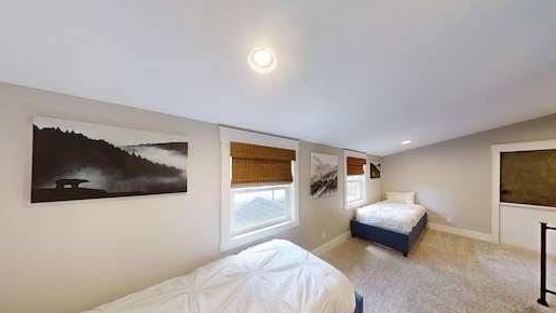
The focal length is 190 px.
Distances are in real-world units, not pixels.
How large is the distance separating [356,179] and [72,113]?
14.0 feet

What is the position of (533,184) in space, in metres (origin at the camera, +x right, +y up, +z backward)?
(4.60, -0.51, -2.72)

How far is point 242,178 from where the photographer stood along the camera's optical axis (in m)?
2.19

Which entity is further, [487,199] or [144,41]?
[487,199]

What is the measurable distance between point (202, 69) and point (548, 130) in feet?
17.4

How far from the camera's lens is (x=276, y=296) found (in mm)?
1232

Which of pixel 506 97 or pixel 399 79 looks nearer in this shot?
pixel 399 79

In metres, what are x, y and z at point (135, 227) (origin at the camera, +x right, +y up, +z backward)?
(-1.10, -0.59, -1.60)

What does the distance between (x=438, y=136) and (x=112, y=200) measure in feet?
16.1

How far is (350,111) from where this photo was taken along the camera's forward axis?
6.53 feet

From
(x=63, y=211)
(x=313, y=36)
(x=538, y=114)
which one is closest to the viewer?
(x=313, y=36)

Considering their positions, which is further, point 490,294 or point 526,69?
point 490,294

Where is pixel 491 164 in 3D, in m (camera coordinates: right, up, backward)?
(4.29, -0.18, -3.17)

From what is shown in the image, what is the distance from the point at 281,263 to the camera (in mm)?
1620

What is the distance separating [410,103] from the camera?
1.87 meters

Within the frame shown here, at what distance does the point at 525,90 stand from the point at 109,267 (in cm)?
428

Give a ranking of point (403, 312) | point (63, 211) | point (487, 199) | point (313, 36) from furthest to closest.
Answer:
point (487, 199), point (403, 312), point (63, 211), point (313, 36)

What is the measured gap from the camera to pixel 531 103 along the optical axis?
2166mm

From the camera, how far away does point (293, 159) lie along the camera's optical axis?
2.69 m

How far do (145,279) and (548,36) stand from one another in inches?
137

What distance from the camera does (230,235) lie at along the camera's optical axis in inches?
81.4

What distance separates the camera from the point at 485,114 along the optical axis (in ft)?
7.93

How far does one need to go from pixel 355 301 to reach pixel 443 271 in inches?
78.3
